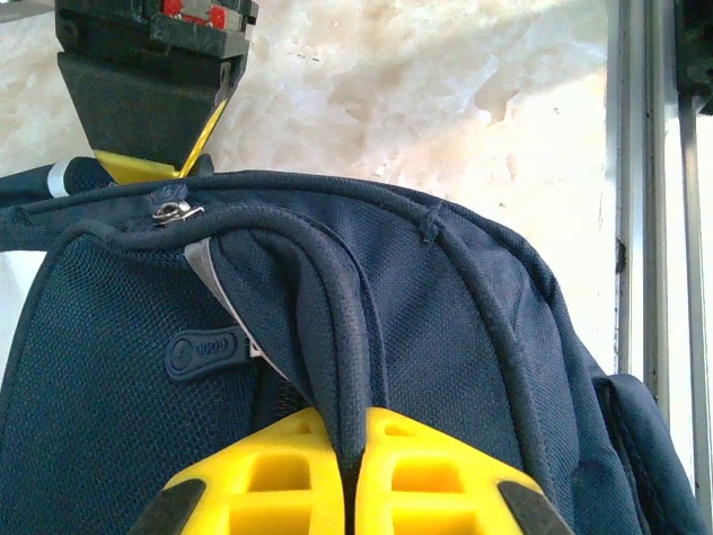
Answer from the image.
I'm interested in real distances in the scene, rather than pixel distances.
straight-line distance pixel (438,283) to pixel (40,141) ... 408 millimetres
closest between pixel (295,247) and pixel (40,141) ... pixel (295,247)
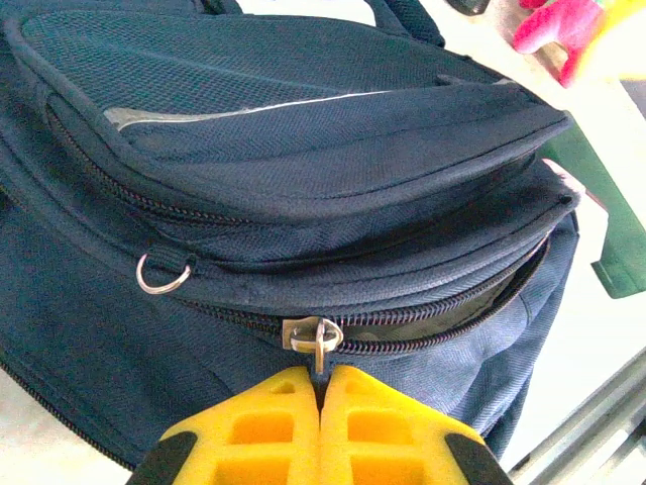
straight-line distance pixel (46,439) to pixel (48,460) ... 9 millimetres
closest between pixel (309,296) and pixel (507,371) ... pixel (309,296)
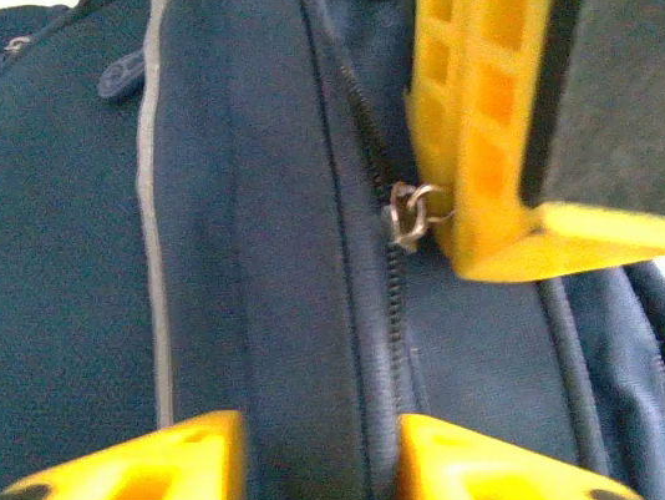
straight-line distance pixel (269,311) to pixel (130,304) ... 49 millimetres
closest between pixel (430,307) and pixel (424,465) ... pixel (424,465)
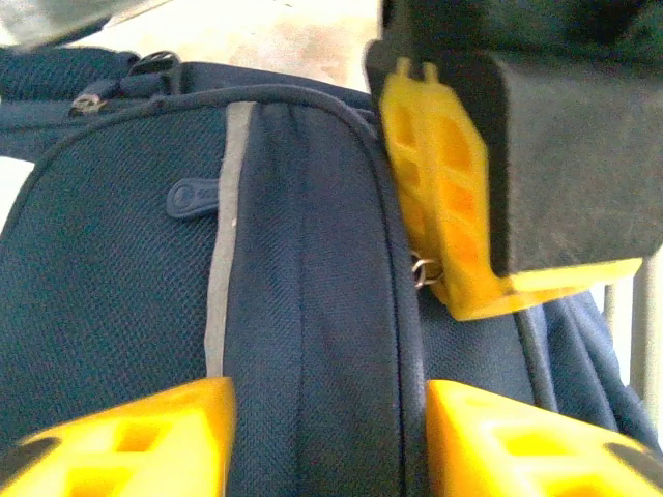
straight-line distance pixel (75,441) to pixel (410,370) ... 64 millimetres
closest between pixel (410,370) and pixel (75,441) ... pixel (75,441)
